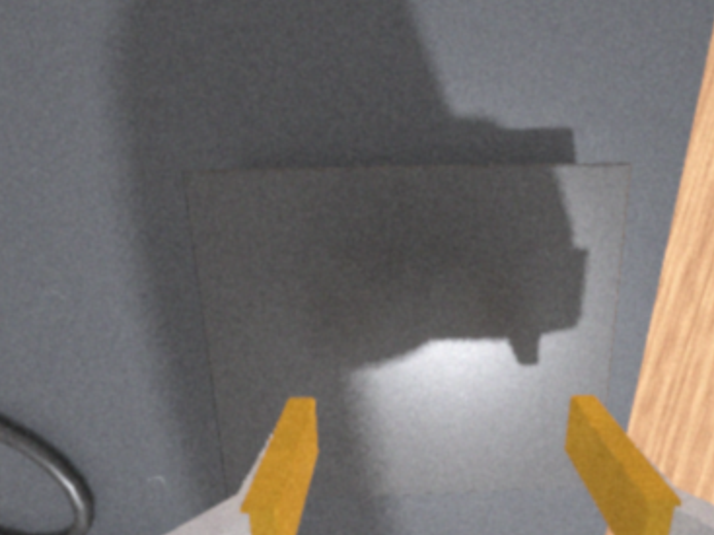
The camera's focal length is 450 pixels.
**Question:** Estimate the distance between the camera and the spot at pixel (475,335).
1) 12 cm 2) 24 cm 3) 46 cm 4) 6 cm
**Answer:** 1) 12 cm

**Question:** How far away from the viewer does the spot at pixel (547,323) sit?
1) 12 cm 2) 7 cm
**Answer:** 1) 12 cm

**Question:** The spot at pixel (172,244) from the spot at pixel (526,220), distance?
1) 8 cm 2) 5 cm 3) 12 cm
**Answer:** 3) 12 cm

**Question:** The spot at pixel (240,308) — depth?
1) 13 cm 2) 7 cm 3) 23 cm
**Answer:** 1) 13 cm

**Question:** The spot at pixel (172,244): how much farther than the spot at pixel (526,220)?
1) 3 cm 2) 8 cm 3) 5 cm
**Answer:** 3) 5 cm

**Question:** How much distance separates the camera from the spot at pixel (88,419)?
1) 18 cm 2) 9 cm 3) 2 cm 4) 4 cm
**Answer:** 1) 18 cm

